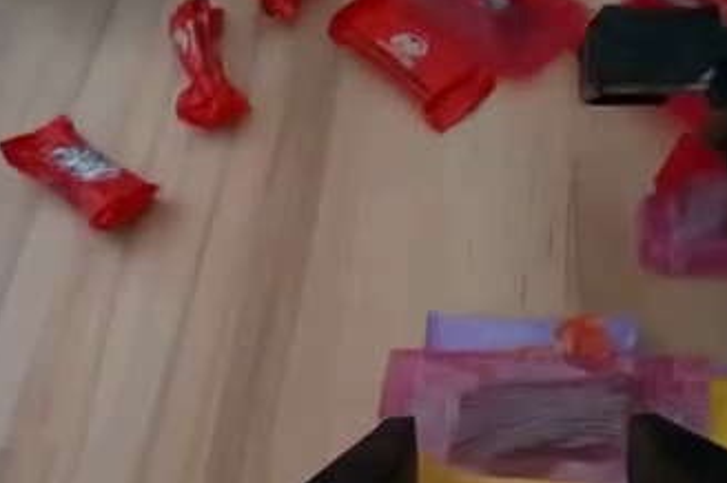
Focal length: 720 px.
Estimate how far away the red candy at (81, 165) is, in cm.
32.3
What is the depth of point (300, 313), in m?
0.293
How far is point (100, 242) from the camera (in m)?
0.328
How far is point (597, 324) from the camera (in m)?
0.261
